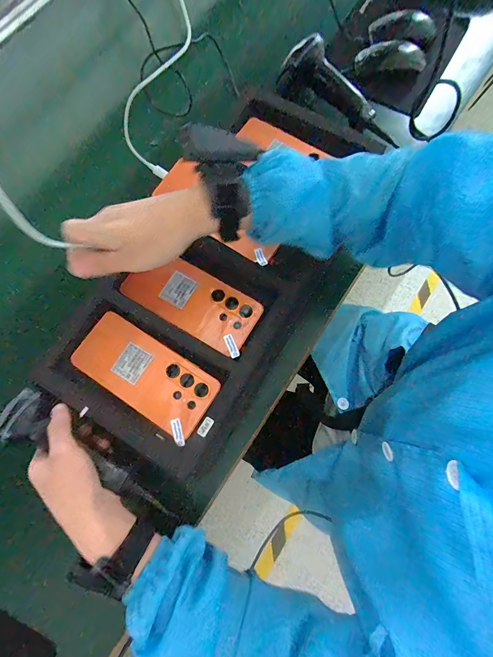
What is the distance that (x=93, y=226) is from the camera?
30.1 centimetres

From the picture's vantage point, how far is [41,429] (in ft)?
1.155

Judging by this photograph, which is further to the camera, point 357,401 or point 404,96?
point 404,96

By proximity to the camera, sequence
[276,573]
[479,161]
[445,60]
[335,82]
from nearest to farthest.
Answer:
[479,161]
[335,82]
[445,60]
[276,573]

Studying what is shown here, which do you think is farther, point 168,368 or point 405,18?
point 405,18

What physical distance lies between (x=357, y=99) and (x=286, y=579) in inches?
45.67

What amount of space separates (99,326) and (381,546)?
0.378 metres

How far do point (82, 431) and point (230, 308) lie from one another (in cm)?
21.2

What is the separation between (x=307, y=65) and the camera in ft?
1.624

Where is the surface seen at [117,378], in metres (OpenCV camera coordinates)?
(-0.149, 0.058, 0.373)

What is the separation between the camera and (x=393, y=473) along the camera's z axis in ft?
1.006

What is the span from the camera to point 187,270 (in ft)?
1.324

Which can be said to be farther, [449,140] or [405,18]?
[405,18]

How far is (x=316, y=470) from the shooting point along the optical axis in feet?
1.689

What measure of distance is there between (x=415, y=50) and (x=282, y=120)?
262 millimetres

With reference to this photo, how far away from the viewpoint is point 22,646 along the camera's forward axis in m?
0.356

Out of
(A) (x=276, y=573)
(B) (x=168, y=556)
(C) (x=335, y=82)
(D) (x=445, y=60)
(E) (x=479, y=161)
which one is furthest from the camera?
(A) (x=276, y=573)

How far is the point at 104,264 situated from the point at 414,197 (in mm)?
298

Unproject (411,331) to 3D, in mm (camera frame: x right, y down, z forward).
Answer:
(281, 7, 536)

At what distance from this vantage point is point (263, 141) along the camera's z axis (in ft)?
1.509

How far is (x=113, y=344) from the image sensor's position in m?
0.386

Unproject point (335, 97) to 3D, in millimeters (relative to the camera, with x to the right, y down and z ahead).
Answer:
(137, -356, 499)

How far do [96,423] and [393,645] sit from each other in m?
0.324
